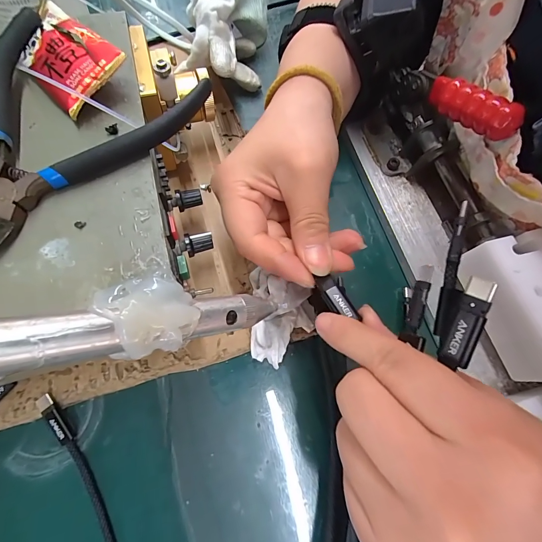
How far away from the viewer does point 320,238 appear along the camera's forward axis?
6.00 inches

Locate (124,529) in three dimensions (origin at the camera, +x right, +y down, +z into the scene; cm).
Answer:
(-7.5, 12.9, 16.6)

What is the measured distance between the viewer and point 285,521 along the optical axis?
175 millimetres

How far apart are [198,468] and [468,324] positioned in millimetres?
154

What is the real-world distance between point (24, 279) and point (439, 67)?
0.288m

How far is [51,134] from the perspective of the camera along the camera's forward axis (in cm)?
13.4

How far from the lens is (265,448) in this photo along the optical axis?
0.185 metres

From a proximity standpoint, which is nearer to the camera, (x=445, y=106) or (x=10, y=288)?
(x=10, y=288)

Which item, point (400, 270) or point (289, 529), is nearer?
point (289, 529)

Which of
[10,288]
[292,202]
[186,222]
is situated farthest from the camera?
[186,222]

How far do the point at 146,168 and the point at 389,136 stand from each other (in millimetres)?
205

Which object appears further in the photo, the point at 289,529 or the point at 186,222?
the point at 186,222

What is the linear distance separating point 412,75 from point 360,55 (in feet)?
0.141

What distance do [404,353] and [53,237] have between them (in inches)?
5.49

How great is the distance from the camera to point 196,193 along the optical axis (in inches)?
7.49

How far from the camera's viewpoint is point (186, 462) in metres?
0.179

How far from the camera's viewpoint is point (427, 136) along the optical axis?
21.4 centimetres

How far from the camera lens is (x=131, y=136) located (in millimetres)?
124

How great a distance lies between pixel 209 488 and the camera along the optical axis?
0.177 m

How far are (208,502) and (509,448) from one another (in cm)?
14.9

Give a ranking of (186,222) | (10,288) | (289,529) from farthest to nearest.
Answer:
(186,222), (289,529), (10,288)

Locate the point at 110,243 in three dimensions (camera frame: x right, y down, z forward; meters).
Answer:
(-0.064, -0.011, 0.117)

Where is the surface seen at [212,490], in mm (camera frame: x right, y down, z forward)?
(-32, 116, 177)
